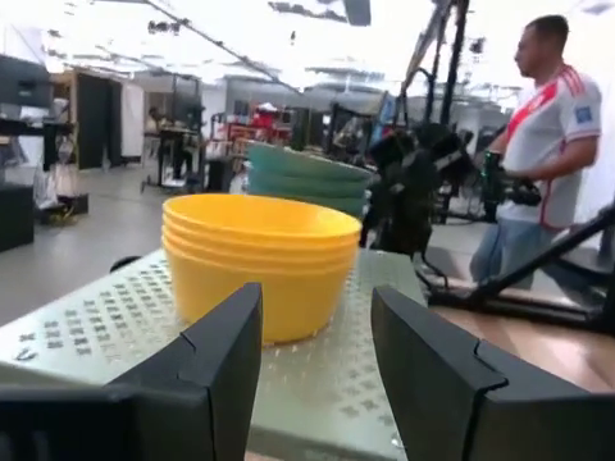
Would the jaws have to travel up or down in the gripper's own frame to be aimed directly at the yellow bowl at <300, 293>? down
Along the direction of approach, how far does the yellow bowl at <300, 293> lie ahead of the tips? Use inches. 4 inches
